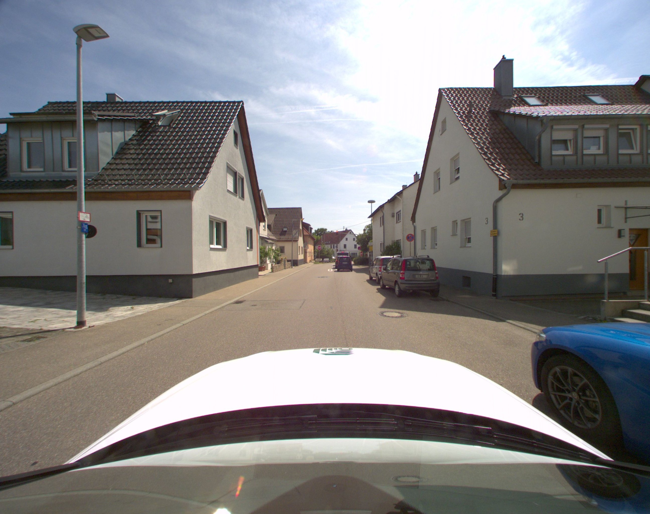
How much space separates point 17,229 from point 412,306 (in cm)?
1417

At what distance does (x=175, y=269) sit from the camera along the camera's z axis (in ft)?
29.0

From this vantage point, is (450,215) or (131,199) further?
(450,215)

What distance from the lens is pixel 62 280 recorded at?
895 centimetres

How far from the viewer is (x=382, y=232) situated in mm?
27008

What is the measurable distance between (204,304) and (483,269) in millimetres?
9863

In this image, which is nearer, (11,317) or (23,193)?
(11,317)

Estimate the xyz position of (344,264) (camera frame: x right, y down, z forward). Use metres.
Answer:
(1.48, 0.85, 24.27)

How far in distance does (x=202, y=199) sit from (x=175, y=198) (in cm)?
99

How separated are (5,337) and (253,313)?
4.43m

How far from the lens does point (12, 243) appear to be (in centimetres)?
1019

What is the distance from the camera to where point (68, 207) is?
8.86 meters

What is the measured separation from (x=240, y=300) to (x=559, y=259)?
10.9 meters

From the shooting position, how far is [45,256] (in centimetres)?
889

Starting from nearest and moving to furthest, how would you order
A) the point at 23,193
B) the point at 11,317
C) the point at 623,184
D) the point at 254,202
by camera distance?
the point at 11,317
the point at 623,184
the point at 23,193
the point at 254,202

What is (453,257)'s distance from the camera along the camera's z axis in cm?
1109

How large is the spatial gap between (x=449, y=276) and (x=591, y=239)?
4842 millimetres

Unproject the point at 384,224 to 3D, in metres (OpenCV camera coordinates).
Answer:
(5.84, -3.28, 25.79)

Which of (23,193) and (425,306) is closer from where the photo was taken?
(425,306)

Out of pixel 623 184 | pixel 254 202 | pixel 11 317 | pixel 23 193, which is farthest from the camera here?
pixel 254 202

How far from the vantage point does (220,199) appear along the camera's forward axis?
36.5 feet

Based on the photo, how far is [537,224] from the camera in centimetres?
793

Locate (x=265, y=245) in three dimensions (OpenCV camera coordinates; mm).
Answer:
(-7406, -1199, 28021)
